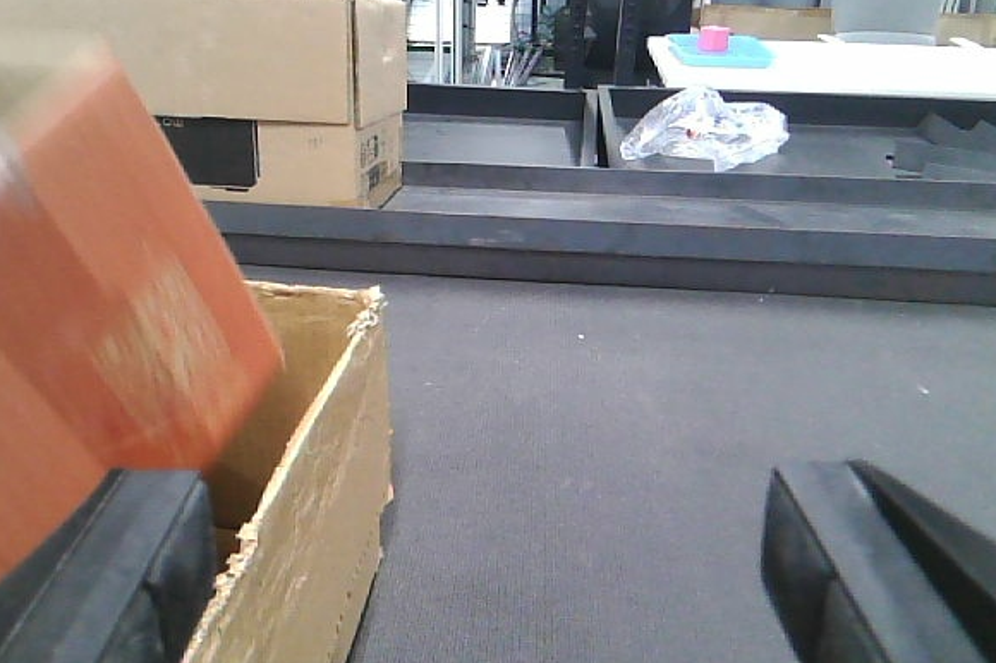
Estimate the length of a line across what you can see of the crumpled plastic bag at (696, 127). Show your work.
Physical size ≈ 27.2 cm
Edges: (639, 121), (789, 138)
Apparent size = √((789 - 639)² + (138 - 121)²) = 151 px
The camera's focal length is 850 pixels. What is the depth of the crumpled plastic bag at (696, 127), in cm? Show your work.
Depth = focal length · physical size / apparent size = 850 · 27.2 / 151 = 153.1 cm
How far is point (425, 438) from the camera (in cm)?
67.7
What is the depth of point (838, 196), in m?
1.141
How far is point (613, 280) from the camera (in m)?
0.912
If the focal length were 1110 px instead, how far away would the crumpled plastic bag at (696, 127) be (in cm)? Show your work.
Depth = focal length · physical size / apparent size = 1110 · 27.2 / 151 = 199.9 cm
